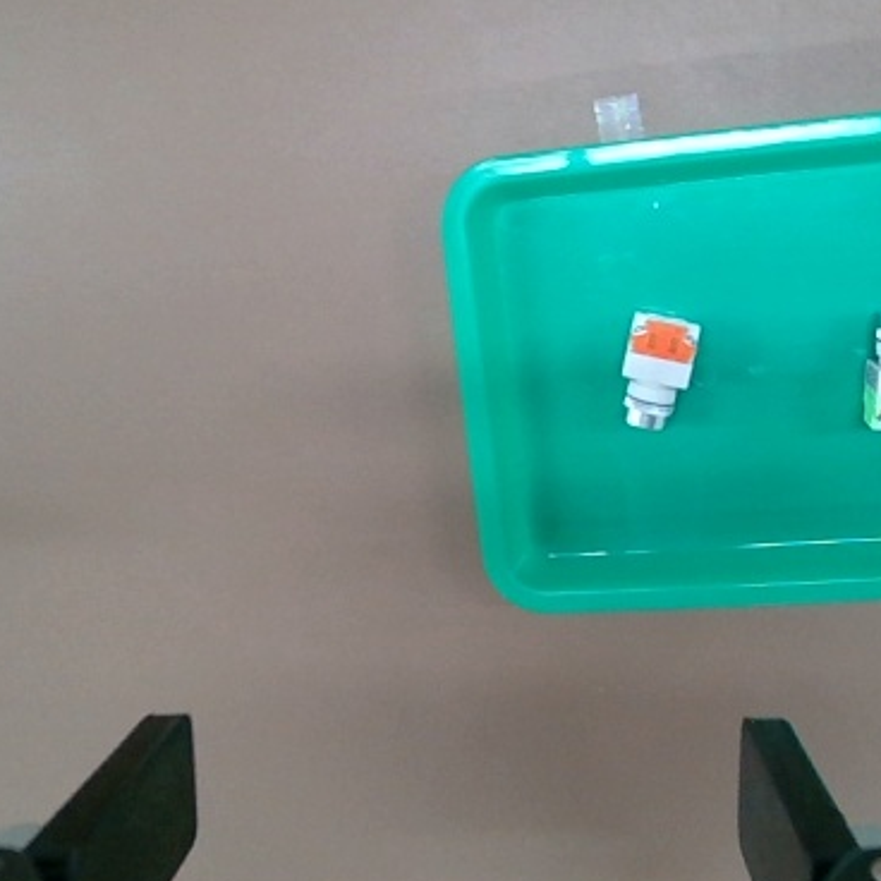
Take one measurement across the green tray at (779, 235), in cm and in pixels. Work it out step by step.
True span ~ 26.4 cm
Edge pixels: (757, 127), (805, 599)
Apparent span = sqrt((805 - 757)**2 + (599 - 127)**2) = 474 px
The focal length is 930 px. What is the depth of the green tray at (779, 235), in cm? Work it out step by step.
Depth = focal length * true span / apparent span = 930 * 26.4 / 474 = 51.8 cm
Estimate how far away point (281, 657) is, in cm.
62.0
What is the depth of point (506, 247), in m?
0.533
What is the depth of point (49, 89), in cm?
54.7
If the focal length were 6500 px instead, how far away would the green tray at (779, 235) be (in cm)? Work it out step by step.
Depth = focal length * true span / apparent span = 6500 * 26.4 / 474 = 362.0 cm
